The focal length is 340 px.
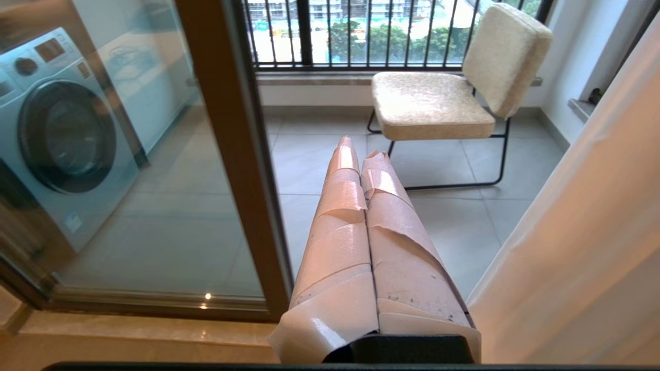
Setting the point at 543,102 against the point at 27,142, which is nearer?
the point at 27,142

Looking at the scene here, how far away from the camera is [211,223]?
88.0 cm

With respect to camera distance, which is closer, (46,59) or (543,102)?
(46,59)

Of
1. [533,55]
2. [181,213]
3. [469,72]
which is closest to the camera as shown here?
[181,213]

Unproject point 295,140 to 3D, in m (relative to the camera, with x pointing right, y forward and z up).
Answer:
(-0.230, 2.227, 0.333)

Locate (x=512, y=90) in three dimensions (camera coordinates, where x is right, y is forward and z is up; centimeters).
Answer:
(78.0, 141.4, 43.0)

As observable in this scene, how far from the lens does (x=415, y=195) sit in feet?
5.85

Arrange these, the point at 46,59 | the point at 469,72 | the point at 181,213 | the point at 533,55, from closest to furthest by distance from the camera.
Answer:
the point at 46,59
the point at 181,213
the point at 533,55
the point at 469,72

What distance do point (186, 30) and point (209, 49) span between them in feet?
0.14

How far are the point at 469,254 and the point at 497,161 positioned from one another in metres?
0.73

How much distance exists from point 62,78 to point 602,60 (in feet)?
7.45

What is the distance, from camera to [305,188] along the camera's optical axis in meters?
1.88

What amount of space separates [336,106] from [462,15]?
970mm

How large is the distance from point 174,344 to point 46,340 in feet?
1.62

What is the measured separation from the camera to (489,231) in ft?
5.17

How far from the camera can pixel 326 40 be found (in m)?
2.22

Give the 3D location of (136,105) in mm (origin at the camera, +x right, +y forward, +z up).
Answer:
(-380, 649, 167)

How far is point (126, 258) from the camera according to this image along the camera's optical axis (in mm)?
1022

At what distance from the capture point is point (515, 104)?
144.0cm

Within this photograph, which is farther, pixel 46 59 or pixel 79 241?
pixel 79 241

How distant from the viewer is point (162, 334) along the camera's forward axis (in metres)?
1.18

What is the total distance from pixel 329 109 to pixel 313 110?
11.3 cm

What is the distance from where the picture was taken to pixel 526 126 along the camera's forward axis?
2.17 m
